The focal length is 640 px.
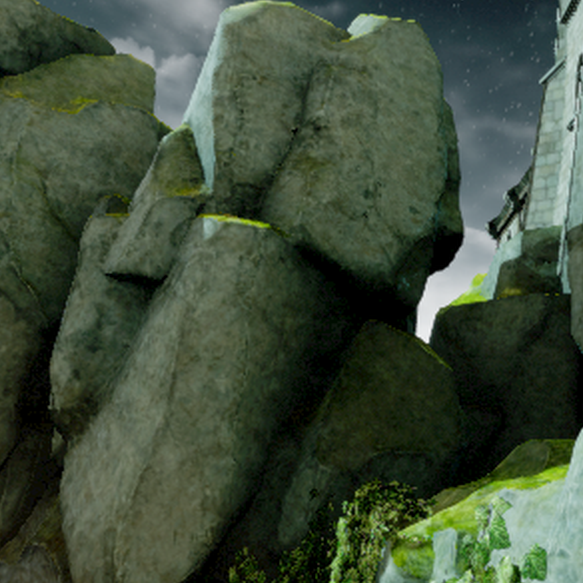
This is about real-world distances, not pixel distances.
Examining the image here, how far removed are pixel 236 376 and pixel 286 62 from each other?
4956 millimetres

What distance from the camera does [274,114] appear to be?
32.3 feet

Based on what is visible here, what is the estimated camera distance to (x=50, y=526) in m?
10.1

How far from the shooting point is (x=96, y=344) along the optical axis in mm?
9621

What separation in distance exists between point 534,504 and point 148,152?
10047 mm

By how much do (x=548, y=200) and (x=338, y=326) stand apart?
32.4ft

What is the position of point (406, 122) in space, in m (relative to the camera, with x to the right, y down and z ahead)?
(1.95, -2.88, 10.44)

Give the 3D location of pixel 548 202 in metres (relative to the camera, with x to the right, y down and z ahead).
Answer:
(7.14, -2.46, 16.64)

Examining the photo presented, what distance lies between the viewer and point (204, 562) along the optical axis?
28.2 feet

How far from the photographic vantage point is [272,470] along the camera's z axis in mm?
8965

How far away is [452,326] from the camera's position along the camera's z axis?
12595 mm

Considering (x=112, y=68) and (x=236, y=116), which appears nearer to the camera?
(x=236, y=116)

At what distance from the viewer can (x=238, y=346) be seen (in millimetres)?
8529

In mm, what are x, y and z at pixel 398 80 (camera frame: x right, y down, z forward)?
(1852, -3673, 10617)

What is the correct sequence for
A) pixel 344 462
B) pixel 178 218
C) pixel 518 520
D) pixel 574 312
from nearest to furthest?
pixel 518 520, pixel 344 462, pixel 178 218, pixel 574 312

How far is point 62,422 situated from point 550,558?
7936mm

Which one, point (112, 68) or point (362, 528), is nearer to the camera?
point (362, 528)

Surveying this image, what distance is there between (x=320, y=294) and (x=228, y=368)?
74.1 inches

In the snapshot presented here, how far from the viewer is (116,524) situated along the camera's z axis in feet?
28.2

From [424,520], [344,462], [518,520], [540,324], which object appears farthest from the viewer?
[540,324]

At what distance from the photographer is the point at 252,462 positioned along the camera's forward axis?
8.77 metres

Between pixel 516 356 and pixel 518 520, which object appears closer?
pixel 518 520

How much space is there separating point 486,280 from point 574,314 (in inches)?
139
